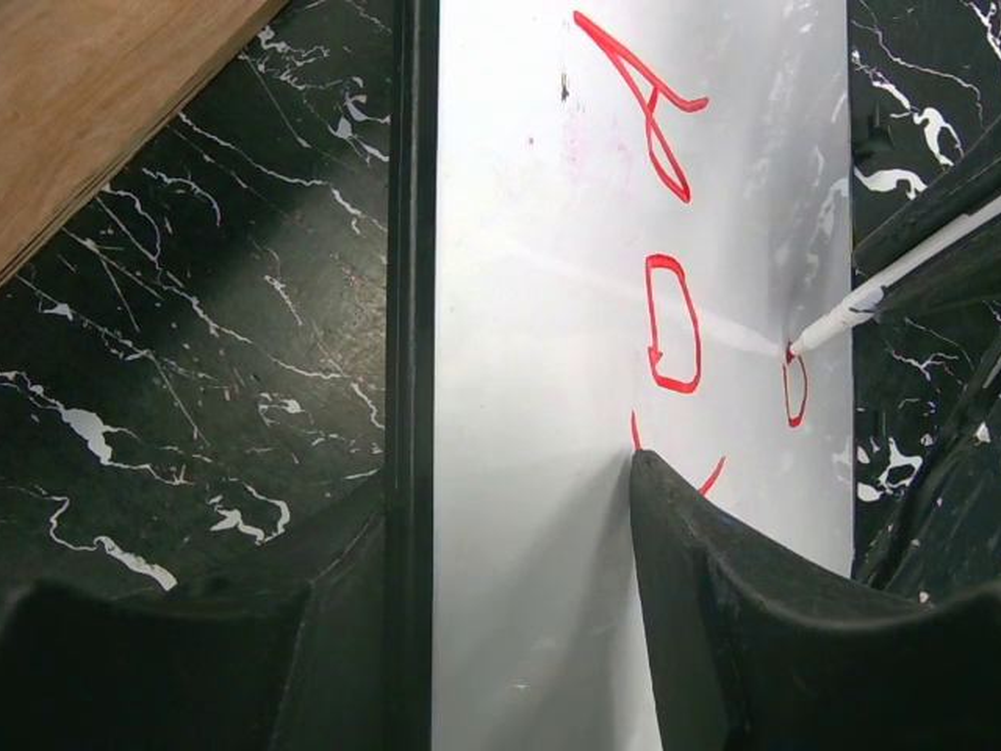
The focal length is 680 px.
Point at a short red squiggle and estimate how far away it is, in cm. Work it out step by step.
Pixel: (659, 262)
Edges: (672, 258), (675, 389)
Apparent size = sqrt((675 - 672)^2 + (389 - 258)^2) = 131 px
Physical size: about 3.2 cm
Depth = focal length * physical size / apparent size = 680 * 3.2 / 131 = 16.6 cm
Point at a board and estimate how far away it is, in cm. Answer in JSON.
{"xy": [97, 63], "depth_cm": 28.3}
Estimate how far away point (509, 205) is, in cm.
11.6
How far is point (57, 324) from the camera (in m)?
0.28
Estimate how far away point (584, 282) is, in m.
0.13
